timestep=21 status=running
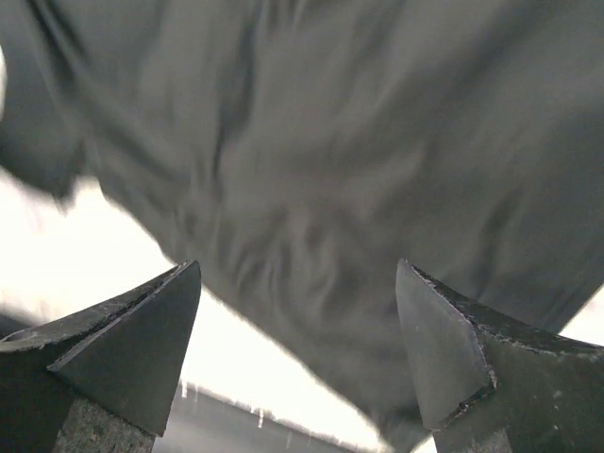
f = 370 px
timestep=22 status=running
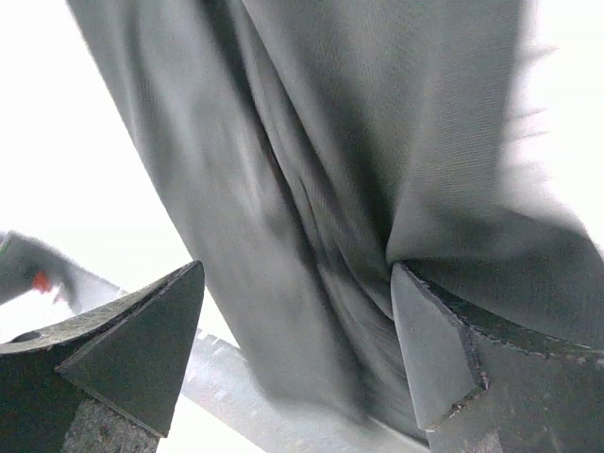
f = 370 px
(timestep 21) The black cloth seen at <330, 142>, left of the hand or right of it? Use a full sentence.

Relative to the end effector, the black cloth seen at <330, 142> falls on the right.

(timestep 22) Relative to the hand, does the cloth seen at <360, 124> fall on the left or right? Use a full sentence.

To center on the cloth seen at <360, 124>, the arm must translate right.

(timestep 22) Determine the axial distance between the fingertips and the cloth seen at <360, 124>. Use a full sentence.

Along where the gripper points, the separation between its tips and the cloth seen at <360, 124> is 3.0 centimetres.

